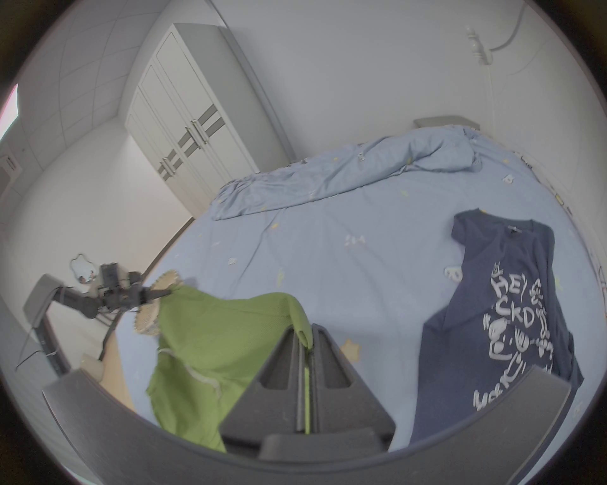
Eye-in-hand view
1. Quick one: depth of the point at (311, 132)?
approx. 132.6 cm
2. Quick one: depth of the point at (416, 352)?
approx. 17.7 cm
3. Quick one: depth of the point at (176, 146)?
approx. 123.1 cm
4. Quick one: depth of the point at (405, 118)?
approx. 95.7 cm
